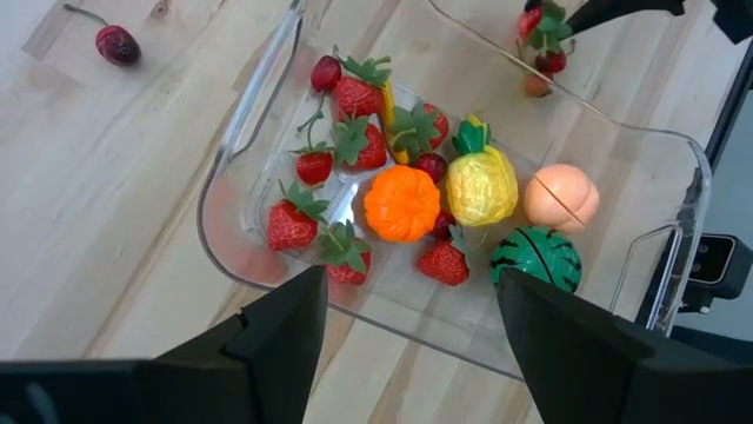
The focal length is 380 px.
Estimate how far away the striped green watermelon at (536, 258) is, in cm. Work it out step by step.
Real size ≈ 5.7 cm
Opposite edges: (492, 255), (580, 261)
Size in pixels = √((580 − 492)² + (261 − 255)²) = 88 px
Depth = focal length × real size / size in pixels = 380 × 5.7 / 88 = 24.6 cm
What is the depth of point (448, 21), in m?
0.298
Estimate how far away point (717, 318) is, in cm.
33.3
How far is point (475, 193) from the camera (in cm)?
25.2
